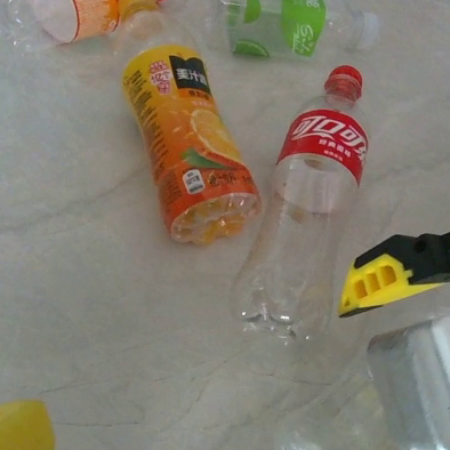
1. If this scene were split into depth-ordered layers for compositing, would the layer for the red-capped bottle @ 282,287 sit above the layer for the white cap @ 371,23?
yes
2. If the white cap @ 371,23 slides left in the image, does the sideways gap between it and the red-capped bottle @ 282,287 get smaller?
yes
3. Would the centre of the photo get closer to the white cap @ 371,23 if the white cap @ 371,23 were nudged slightly leftward?
yes
4. Would the red-capped bottle @ 282,287 need a longer hook than the white cap @ 371,23 to pull it in to the camera?
no
